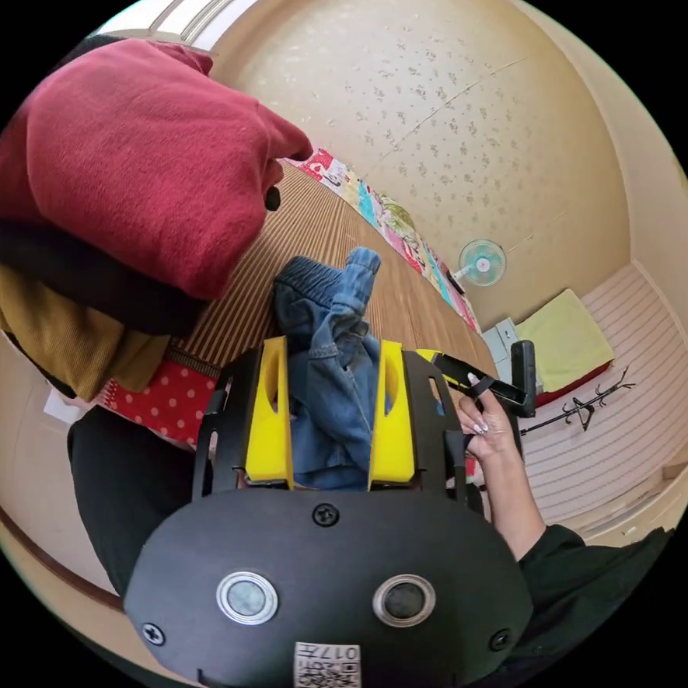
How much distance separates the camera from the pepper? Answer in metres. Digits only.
Not in view.

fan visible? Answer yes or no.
Yes.

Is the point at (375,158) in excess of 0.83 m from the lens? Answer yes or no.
Yes.

